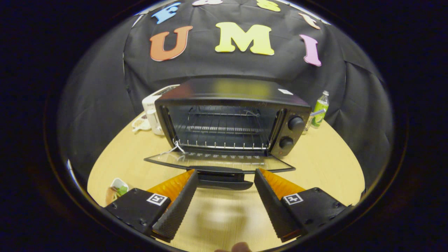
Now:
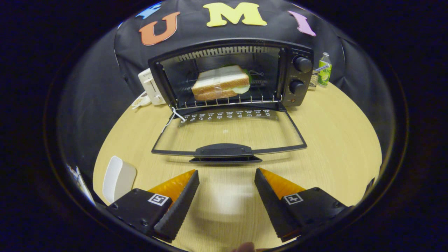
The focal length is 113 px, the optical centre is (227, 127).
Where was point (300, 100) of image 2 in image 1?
[287, 152]
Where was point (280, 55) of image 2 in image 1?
[277, 116]
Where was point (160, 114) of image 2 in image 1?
[160, 145]
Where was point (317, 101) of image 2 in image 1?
[306, 146]
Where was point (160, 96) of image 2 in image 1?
[160, 128]
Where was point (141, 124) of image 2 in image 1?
[141, 150]
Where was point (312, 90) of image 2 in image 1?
[304, 134]
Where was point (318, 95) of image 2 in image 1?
[309, 138]
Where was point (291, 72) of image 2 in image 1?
[283, 131]
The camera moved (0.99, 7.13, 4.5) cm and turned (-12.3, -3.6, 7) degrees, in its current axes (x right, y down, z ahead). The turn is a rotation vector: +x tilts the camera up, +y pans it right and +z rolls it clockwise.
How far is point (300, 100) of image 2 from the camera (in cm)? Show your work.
Same point in image 1: (287, 152)
Lens distortion: too large to triangulate
Depth by eye ≈ 22.0 cm
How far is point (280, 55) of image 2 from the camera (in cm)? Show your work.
Same point in image 1: (277, 116)
Lens distortion: too large to triangulate
Depth by eye ≈ 15.0 cm
